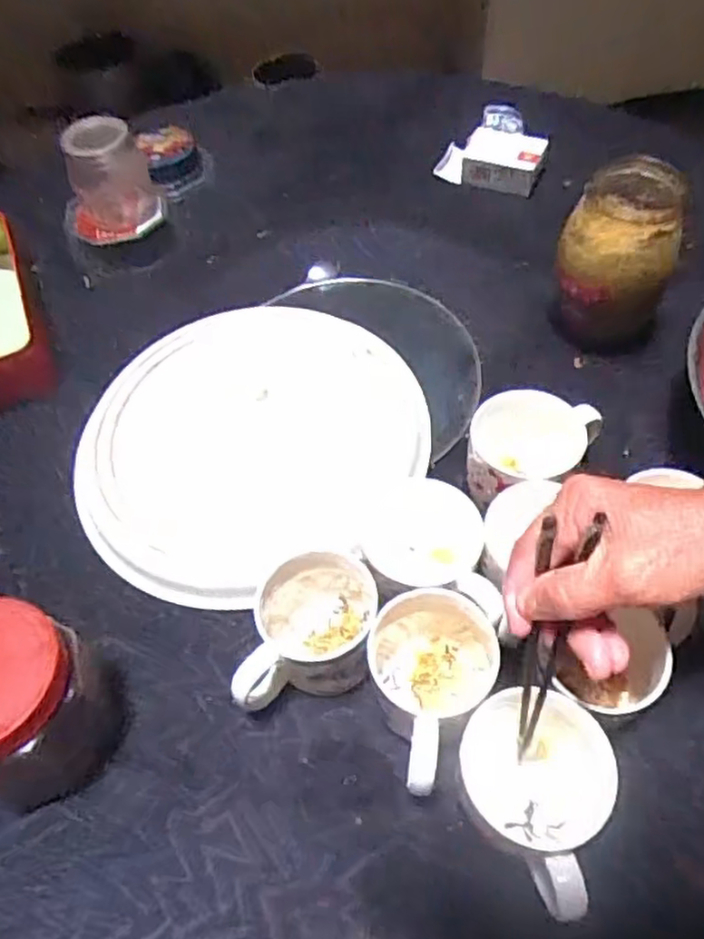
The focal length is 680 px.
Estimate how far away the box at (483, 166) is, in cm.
83.9
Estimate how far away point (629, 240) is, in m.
0.586
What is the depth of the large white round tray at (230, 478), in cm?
60.7
